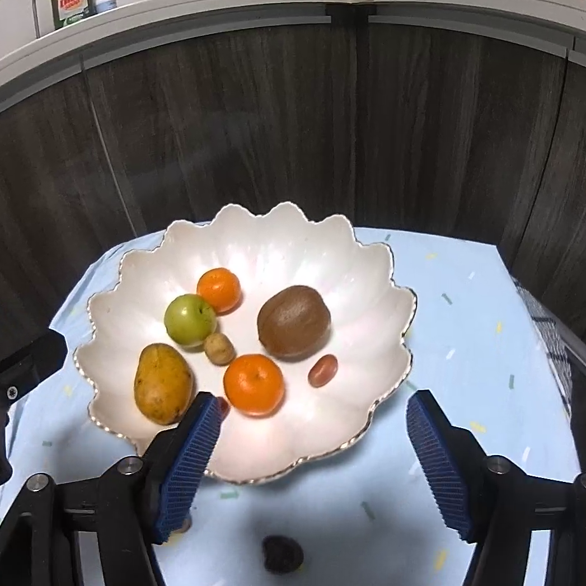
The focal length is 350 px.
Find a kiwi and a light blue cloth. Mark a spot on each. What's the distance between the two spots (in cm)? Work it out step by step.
Kiwi: pixel (294, 319), depth ≈ 27.3 cm
Light blue cloth: pixel (380, 580), depth ≈ 17.3 cm
Gap in the image plane ≈ 18.2 cm
Depth gap = 27.3 - 17.3 = 10.0 cm
Straight-line distance = √(gap in the image plane² + depth gap²) = √(18.2² + 10.0²) = 20.8 cm
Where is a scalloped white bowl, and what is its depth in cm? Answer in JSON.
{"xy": [278, 249], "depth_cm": 36.1}
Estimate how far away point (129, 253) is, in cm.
31.0
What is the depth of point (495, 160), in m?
0.369
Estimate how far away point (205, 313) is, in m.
0.294
